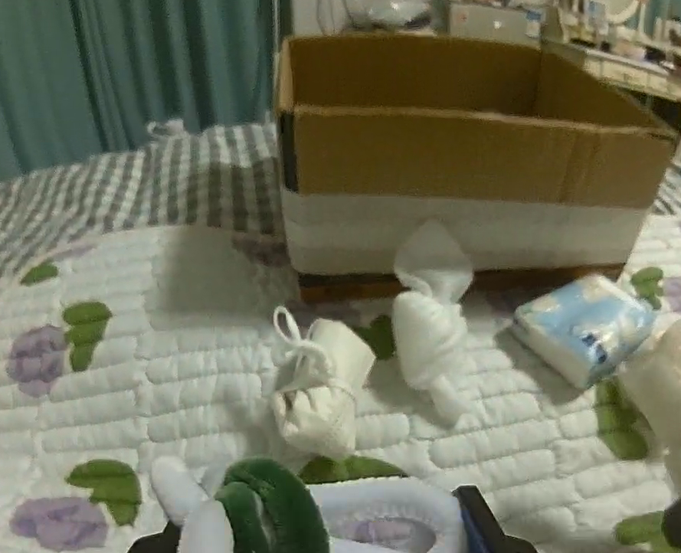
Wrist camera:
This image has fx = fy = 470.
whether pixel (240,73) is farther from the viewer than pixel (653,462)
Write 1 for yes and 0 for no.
1

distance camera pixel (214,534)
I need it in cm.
8.0 centimetres

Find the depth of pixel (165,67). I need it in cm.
179.6 centimetres

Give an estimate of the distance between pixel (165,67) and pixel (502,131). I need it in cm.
198.5 centimetres

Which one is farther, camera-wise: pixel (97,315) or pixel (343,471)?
Pixel (97,315)

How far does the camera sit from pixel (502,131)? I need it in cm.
19.3 centimetres

